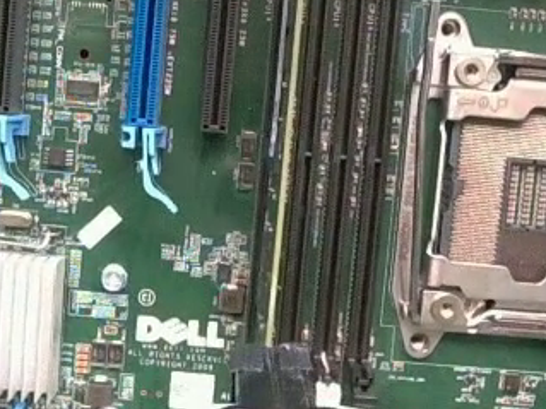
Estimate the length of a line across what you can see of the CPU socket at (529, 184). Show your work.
Real span ≈ 8.3 cm
Edge pixels: (518, 335), (539, 55)
Apparent span = √((539 − 518)² + (335 − 55)²) = 281 px
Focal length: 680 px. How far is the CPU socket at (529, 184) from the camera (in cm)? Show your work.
Depth = focal length × real span ÷ apparent span = 680 × 8.3 ÷ 281 = 20.1 cm
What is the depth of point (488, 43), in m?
0.200
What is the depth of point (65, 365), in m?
0.203
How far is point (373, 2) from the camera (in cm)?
19.8
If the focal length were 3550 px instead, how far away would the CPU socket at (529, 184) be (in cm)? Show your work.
Depth = focal length × real span ÷ apparent span = 3550 × 8.3 ÷ 281 = 104.9 cm
